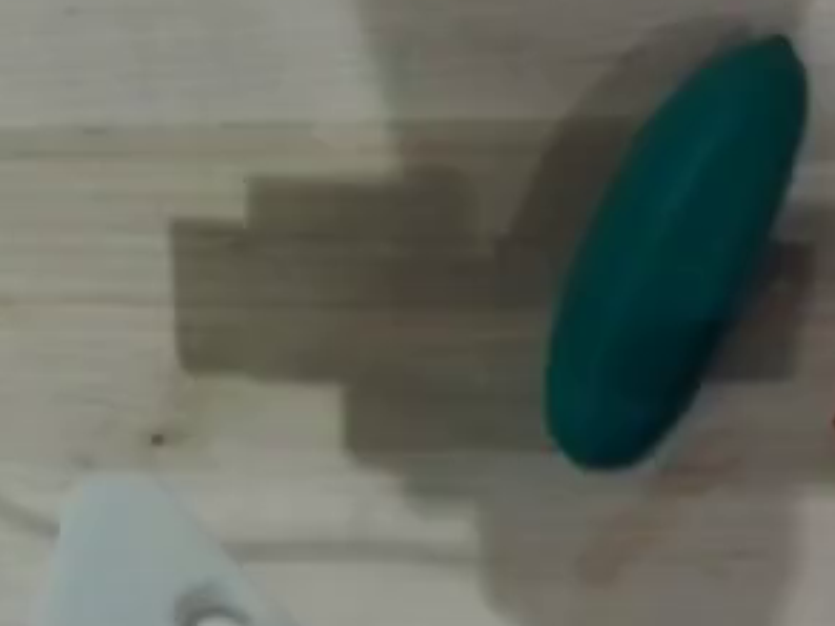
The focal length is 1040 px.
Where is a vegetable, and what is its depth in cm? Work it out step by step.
Position in the image: (679, 250)
Opposite edges: (566, 457), (784, 36)
Span in the image = sqrt((784 - 566)^2 + (457 - 36)^2) = 474 px
True span ≈ 8.9 cm
Depth = focal length * true span / span in the image = 1040 * 8.9 / 474 = 19.5 cm
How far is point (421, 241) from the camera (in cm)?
21.6
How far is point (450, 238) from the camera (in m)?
0.216
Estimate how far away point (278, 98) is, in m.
0.207
